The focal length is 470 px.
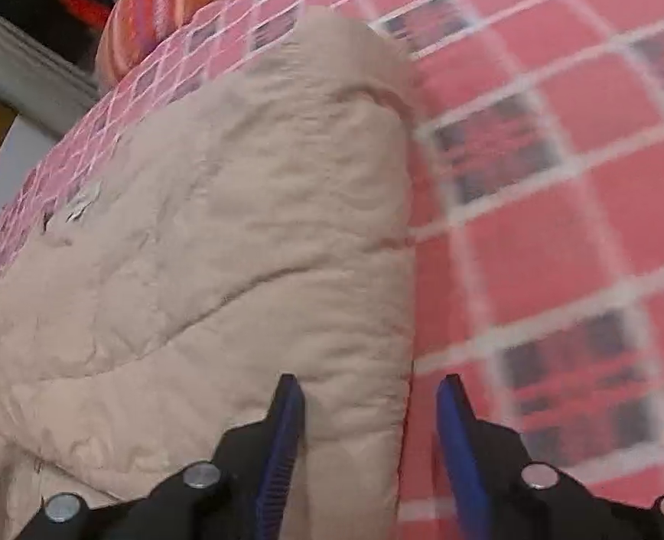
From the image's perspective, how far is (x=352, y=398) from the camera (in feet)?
0.45

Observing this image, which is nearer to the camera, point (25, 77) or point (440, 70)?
point (440, 70)

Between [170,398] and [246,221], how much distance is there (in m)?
0.08

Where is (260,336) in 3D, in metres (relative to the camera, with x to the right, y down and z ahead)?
(-0.024, 0.022, 0.153)

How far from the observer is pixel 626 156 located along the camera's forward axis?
133 mm

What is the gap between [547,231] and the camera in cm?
14.2

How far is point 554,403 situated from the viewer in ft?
0.40

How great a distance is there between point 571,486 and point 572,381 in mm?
57

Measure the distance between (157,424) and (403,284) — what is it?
117 millimetres

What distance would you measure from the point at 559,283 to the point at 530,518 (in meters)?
0.08

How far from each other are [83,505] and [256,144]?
14.6 cm

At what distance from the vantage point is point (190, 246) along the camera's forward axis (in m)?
0.19

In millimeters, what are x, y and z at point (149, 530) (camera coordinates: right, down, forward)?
(-31, 43, 66)

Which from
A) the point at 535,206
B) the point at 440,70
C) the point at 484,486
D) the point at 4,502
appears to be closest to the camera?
the point at 484,486

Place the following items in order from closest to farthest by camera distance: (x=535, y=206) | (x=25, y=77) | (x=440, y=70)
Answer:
1. (x=535, y=206)
2. (x=440, y=70)
3. (x=25, y=77)

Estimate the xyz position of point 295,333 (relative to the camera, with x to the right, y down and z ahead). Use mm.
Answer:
(-12, 20, 147)

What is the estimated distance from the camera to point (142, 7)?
1.12 meters

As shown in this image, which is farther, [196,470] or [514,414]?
[514,414]

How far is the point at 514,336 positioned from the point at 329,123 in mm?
100

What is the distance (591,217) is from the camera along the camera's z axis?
0.440ft

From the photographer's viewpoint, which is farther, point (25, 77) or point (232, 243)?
point (25, 77)

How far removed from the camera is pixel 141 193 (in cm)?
28.9

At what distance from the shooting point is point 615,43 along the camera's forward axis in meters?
0.15
